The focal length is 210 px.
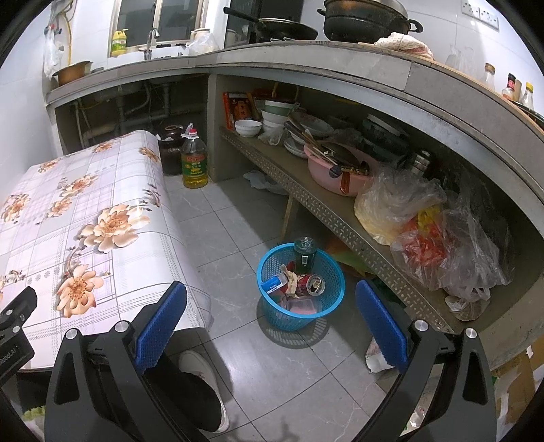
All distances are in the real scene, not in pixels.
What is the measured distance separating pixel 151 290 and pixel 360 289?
0.721 feet

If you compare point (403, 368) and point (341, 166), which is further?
point (341, 166)

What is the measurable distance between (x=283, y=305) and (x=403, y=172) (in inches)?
20.48

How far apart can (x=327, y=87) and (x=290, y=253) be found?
1.625ft

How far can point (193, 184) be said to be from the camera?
1.195 meters

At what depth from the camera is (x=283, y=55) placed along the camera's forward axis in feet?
1.299

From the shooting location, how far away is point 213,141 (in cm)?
109.3

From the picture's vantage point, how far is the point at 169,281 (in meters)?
0.231

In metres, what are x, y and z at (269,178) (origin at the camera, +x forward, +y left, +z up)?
(1.272, 0.001, 0.289)

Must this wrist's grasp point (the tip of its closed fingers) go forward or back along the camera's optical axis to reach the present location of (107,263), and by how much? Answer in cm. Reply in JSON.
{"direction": "forward", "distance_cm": 9.2}

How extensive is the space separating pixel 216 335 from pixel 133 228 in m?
0.501

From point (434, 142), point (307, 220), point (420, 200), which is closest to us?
point (420, 200)

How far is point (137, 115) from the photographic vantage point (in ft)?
3.716

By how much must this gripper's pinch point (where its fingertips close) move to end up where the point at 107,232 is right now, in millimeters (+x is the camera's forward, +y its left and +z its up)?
(132, 258, 25)

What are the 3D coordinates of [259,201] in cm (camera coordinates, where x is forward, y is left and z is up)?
(118.6, 5.3, 13.7)

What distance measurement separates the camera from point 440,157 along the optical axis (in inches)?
21.39

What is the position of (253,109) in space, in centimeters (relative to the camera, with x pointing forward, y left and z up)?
(103.9, 8.8, 64.5)

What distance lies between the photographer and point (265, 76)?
0.541 metres

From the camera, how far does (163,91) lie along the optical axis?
111.2 cm

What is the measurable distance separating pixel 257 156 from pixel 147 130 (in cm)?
104.1

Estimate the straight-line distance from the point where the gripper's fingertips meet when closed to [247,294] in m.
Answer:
0.666

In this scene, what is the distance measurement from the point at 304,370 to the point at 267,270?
362 mm

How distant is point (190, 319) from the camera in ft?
0.674

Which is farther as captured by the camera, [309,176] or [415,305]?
[309,176]

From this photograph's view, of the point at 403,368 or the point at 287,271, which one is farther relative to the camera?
the point at 287,271

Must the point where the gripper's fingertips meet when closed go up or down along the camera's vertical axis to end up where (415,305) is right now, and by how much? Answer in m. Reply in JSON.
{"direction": "down", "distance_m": 0.155}

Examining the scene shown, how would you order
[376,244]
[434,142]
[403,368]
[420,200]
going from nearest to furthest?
1. [403,368]
2. [420,200]
3. [376,244]
4. [434,142]
